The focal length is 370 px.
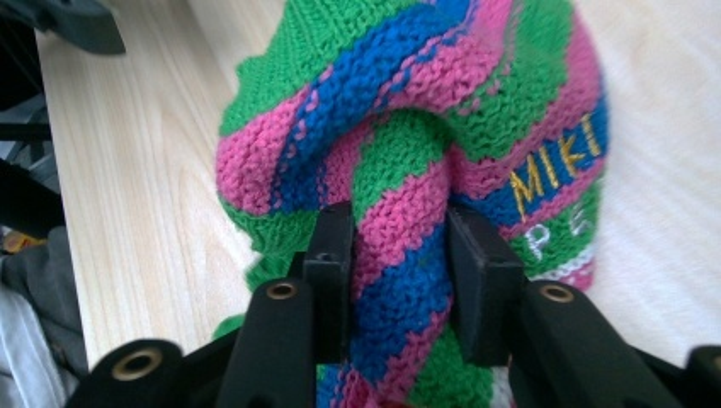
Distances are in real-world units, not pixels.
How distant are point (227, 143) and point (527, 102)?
7.0 centimetres

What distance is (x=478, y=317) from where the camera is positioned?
0.07 meters

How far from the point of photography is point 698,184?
0.367ft

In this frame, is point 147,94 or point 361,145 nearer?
point 361,145

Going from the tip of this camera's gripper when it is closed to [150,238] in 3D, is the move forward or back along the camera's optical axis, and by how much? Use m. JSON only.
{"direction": "forward", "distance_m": 0.054}

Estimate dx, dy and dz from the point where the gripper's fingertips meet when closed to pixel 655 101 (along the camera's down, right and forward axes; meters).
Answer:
(-0.041, 0.090, 0.011)

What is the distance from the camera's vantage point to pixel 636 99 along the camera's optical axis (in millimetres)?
125

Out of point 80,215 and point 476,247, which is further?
point 80,215

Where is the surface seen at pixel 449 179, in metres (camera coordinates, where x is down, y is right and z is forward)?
(-0.006, 0.022, 0.092)

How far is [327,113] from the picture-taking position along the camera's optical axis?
0.08m

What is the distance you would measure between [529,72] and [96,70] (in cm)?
24.6

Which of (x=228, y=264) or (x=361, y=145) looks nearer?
(x=361, y=145)

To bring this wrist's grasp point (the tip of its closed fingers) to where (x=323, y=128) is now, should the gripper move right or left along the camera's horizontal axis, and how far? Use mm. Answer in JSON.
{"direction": "left", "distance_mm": 17}

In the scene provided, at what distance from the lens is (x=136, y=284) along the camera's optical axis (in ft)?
0.53

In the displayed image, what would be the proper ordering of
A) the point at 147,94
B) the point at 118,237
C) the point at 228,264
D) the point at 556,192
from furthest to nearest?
1. the point at 147,94
2. the point at 118,237
3. the point at 228,264
4. the point at 556,192

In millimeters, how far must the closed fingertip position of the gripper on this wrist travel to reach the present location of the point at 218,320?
80

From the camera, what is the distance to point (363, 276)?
0.08 m

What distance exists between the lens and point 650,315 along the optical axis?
10.5 centimetres

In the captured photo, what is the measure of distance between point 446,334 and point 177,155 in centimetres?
15.4

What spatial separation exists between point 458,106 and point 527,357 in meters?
0.05

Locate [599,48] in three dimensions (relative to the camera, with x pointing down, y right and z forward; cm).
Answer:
(-5.7, 8.8, 13.5)

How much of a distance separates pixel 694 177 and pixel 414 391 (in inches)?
4.25

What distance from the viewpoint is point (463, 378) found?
81mm

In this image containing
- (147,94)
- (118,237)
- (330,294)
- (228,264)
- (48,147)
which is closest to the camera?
(330,294)

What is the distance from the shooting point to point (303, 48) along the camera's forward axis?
83 millimetres

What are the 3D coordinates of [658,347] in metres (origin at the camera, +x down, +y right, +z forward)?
(0.040, 0.083, 0.102)

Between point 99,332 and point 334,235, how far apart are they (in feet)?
0.46
